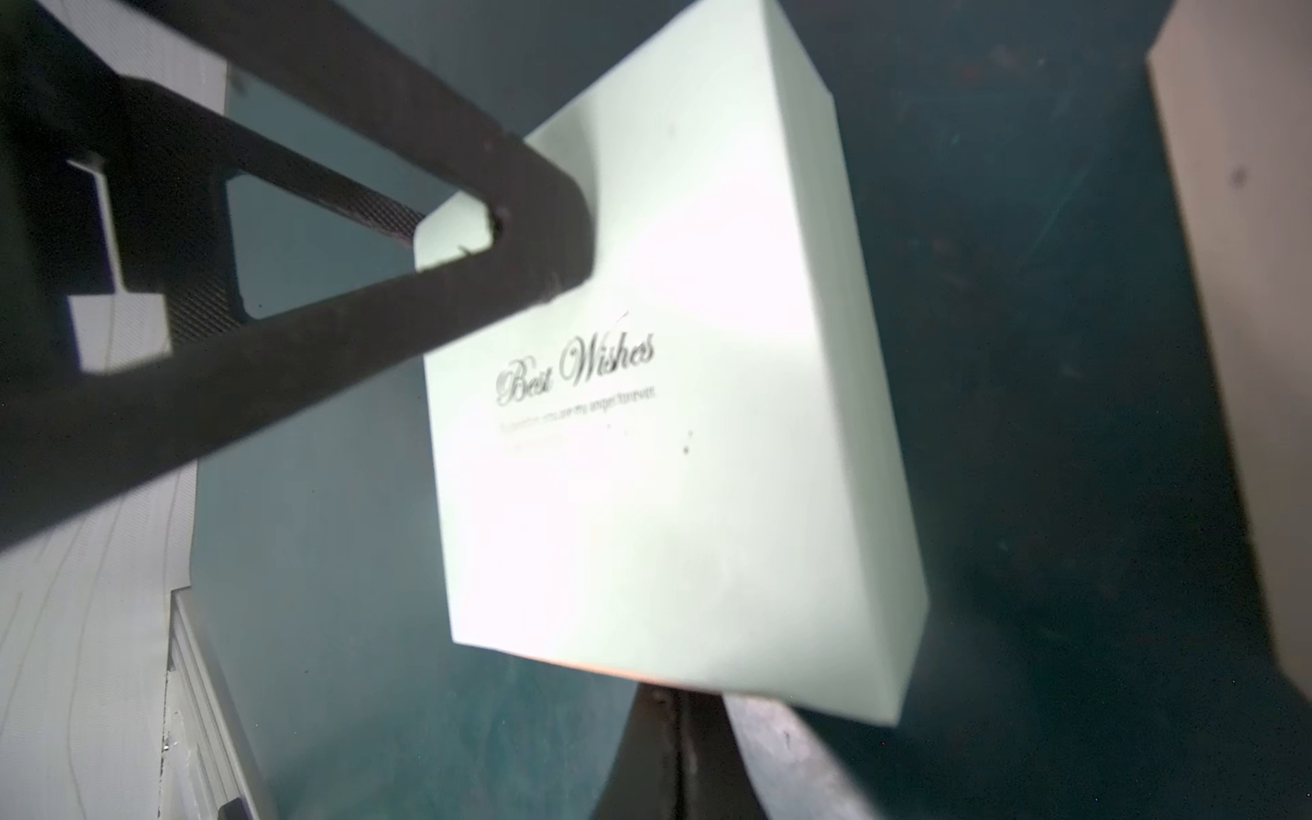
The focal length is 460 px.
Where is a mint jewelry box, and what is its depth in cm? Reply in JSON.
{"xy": [674, 426], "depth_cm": 7.2}
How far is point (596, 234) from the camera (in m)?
0.082
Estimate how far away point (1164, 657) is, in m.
0.066
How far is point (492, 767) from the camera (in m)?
0.157
